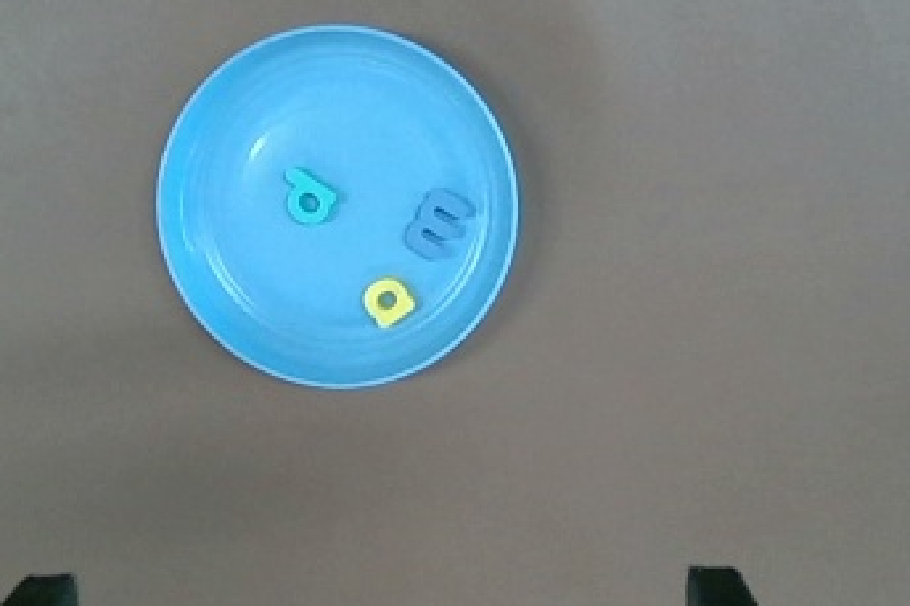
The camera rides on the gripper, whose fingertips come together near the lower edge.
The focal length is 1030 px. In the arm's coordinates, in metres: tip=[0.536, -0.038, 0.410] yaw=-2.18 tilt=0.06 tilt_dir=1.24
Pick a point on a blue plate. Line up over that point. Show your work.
Blue plate: at (334, 183)
Going straight down, the gripper lands at: (475, 237)
Error right in the image ≈ -0.079 m
Error up in the image ≈ 0.031 m
Image right, in the arm's axes = (cos(yaw), sin(yaw)) = (cos(-2.18), sin(-2.18)) = (-0.572, -0.820)
Image up, in the arm's axes = (-sin(yaw), cos(yaw)) = (0.820, -0.572)
Move = error right × image right + error up × image up = -0.079 × (-0.572, -0.820) + 0.031 × (0.820, -0.572) = (0.071, 0.047) m
New position = tip + move = (0.536, -0.038) + (0.071, 0.047) = (0.607, 0.009) m
Distance to move = √(0.071² + 0.047²) = 0.085 m
Lined up already (within 0.02 m)? 0.085 ≥ 0.02, so no
